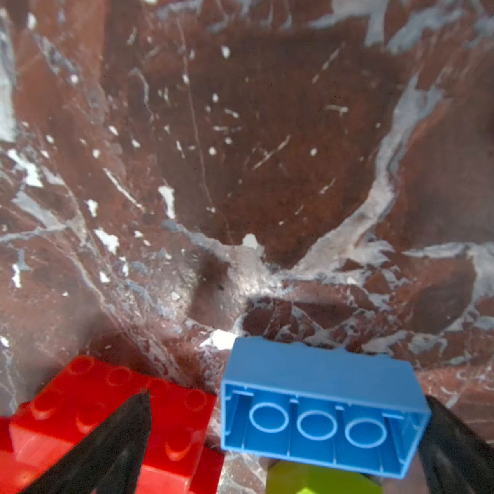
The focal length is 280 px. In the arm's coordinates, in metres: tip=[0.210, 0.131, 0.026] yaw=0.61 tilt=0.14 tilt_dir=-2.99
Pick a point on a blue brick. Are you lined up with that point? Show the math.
Blue brick: at (322, 411)
Where the gripper would land: (274, 408)
Offset right in the picture ≈ 0.016 m
Offset up in the picture ≈ 0.005 m
Picture right, in the arm's axes = (cos(yaw), sin(yaw)) = (cos(0.61), sin(0.61)) = (0.820, 0.573)
Picture up, in the arm's axes = (-sin(yaw), cos(yaw)) = (-0.573, 0.820)
Move = offset right · picture right + offset up · picture up = 0.016 · (0.820, 0.573) + 0.005 · (-0.573, 0.820) = (0.010, 0.013) m
New position = tip + move = (0.210, 0.131) + (0.010, 0.013) = (0.220, 0.144) m
Distance to move = √(0.010² + 0.013²) = 0.016 m
Lined up (within 0.02 m)? 0.016 < 0.02, so yes
